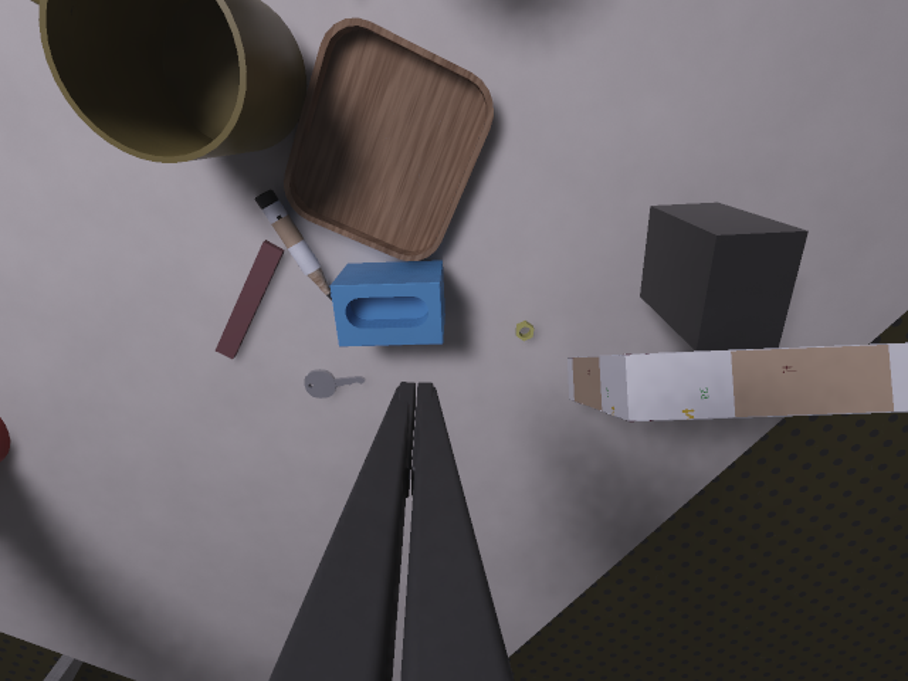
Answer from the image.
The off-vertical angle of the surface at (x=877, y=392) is 63°.
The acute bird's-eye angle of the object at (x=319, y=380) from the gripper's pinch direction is 8°.
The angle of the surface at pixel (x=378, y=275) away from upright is 0°.
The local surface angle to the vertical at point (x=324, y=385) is 90°.
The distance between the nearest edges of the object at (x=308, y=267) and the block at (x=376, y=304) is 0.5 in.
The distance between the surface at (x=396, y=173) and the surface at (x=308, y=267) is 3.5 in.
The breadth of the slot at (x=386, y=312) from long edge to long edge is 0.8 in.
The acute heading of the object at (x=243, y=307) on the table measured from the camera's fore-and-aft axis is 30°.
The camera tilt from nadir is 25°.
